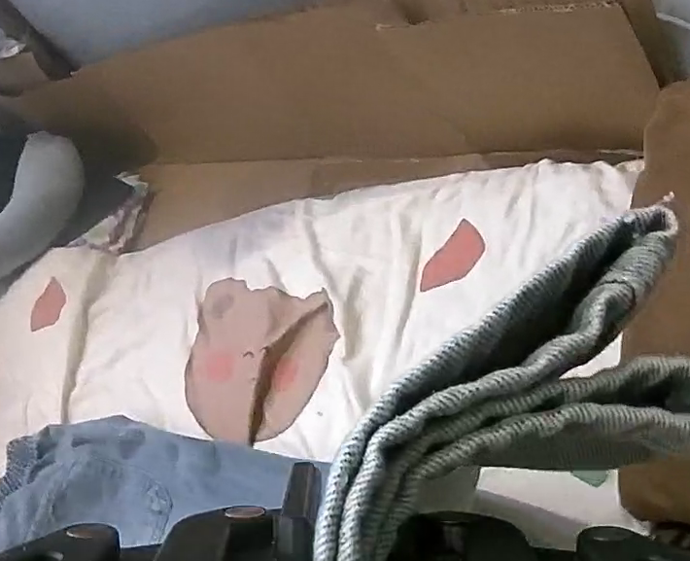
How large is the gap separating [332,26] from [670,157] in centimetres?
35.2

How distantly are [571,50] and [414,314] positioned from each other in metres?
0.285

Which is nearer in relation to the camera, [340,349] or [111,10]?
[340,349]

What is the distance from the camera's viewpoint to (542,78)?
607 millimetres

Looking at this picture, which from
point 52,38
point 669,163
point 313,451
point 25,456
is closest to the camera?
point 669,163

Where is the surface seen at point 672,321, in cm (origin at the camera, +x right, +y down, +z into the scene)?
(21.8, 2.6, 44.6)

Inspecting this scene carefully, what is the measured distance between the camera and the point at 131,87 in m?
0.932

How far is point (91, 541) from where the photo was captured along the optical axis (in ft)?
0.272

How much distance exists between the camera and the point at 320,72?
753mm

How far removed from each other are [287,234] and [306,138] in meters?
0.142

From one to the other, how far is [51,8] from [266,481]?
2.280 ft

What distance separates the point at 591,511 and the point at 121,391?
559mm

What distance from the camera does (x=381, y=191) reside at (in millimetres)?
796

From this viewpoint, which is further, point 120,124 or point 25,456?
point 120,124

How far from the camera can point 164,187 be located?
106.8cm

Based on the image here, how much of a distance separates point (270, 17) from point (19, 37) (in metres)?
0.448

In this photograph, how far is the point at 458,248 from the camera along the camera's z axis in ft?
2.293

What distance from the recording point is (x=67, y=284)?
3.072 ft

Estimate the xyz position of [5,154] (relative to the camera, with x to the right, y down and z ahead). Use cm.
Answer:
(-52.9, -20.1, 102.8)

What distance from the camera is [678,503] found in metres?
0.434

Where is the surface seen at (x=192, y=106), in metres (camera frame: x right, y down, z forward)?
(-0.201, -0.232, 0.926)

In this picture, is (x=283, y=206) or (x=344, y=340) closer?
(x=344, y=340)

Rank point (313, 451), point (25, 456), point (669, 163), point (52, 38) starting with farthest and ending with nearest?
point (52, 38) → point (25, 456) → point (313, 451) → point (669, 163)
